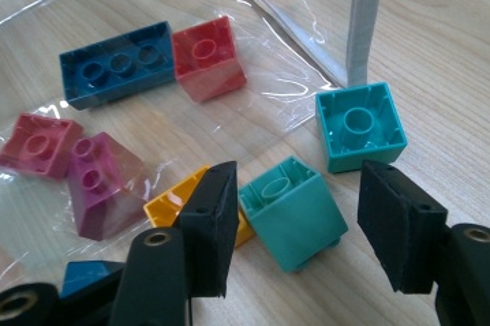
Question: If this photo were rotated a quarter turn clockwise, would the teal block seen at (287, 202) end up above or below the red block seen at (206, 66)?
1) above
2) below
Answer: 2) below

Question: When the wrist drifts right in the image from above the dark blue block seen at (120, 66), is it going away from or toward the teal block seen at (287, 202)?
1) away from
2) toward
Answer: 2) toward

Question: One person says the dark blue block seen at (120, 66) is left of the red block seen at (206, 66) in the camera view; another says right. Which word did the correct person use: right or left?
1) left
2) right
Answer: 1) left

